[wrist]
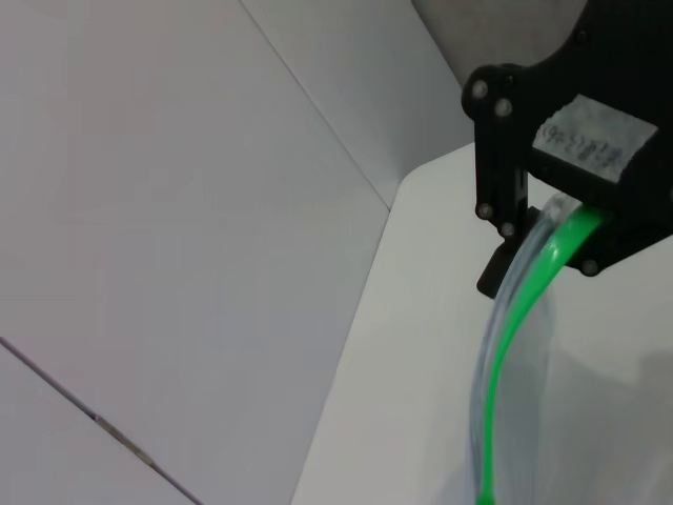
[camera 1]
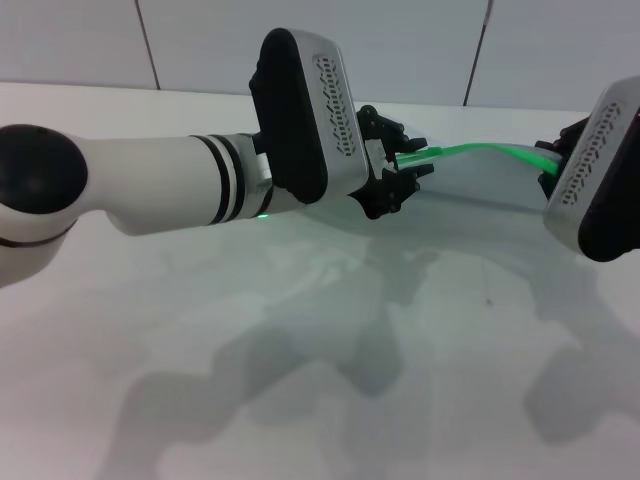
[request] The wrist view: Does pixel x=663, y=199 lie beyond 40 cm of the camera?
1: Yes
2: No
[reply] 2
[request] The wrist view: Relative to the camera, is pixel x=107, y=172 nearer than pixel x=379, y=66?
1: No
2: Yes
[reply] 2
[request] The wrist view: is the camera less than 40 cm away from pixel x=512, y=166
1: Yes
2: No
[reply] 1
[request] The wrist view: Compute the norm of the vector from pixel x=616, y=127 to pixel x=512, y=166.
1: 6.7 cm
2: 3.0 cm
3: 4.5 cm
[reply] 2
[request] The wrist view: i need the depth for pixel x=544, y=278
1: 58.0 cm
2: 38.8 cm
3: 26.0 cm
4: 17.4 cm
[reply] 4
